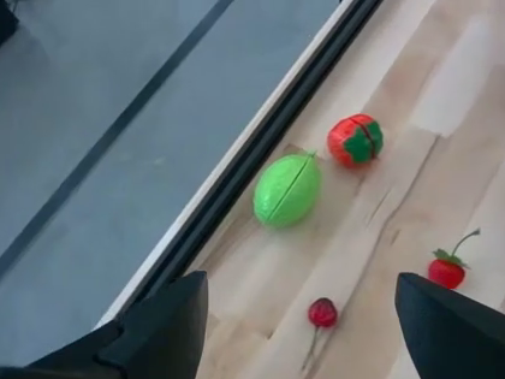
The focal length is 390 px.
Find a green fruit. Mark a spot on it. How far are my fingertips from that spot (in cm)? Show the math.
Where the fingertips would meet: at (303, 288), depth ≈ 11.0 cm
Green fruit: at (286, 190), depth ≈ 31.3 cm
Forward = object depth - fingertip depth = 31.3 - 11.0 = 20.3 cm
Right of the fingertips ≈ 0.5 cm
Down from the fingertips ≈ -4.3 cm
Distance = √(forward² + right² + down²) = √(20.3² + 0.5² + (-4.3)²) = 20.8 cm
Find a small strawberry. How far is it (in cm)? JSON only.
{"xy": [447, 268], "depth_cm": 28.1}
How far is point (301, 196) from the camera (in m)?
0.317
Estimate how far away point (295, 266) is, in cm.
32.7
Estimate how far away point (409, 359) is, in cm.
28.0
